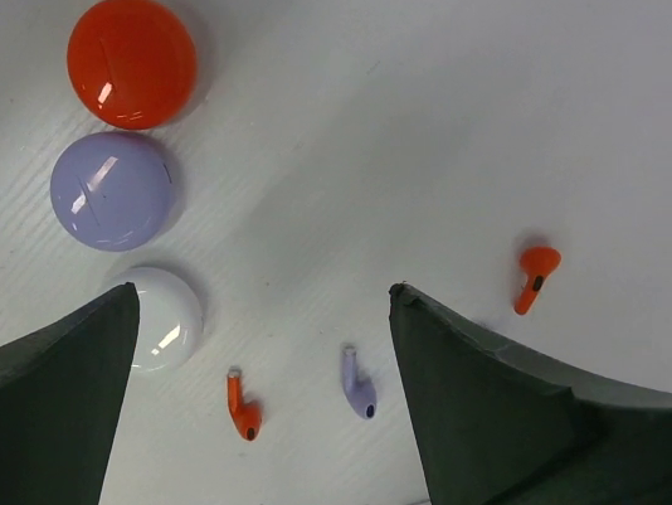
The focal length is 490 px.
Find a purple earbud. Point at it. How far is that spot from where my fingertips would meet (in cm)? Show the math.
Where the fingertips would meet: at (263, 294), depth ≈ 14.9 cm
Purple earbud: at (360, 393), depth ≈ 22.5 cm
Forward = object depth − fingertip depth = 22.5 − 14.9 = 7.6 cm
Right of the fingertips ≈ 4.4 cm
Down from the fingertips ≈ 5.4 cm
Distance = √(forward² + right² + down²) = √(7.6² + 4.4² + 5.4²) = 10.3 cm
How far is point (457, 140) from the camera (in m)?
0.206
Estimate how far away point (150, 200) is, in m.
0.194
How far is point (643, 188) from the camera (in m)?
0.209
